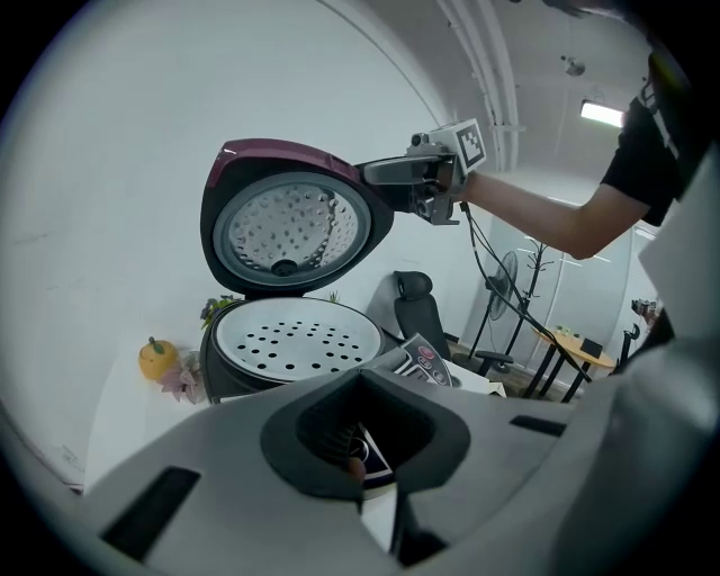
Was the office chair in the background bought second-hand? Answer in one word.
Unknown

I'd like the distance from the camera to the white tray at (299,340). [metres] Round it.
Approximately 0.27 meters

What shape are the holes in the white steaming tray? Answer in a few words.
Small and round.

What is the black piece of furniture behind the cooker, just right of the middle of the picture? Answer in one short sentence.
It is an office chair with a headrest.

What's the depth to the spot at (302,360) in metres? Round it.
Approximately 0.22 meters

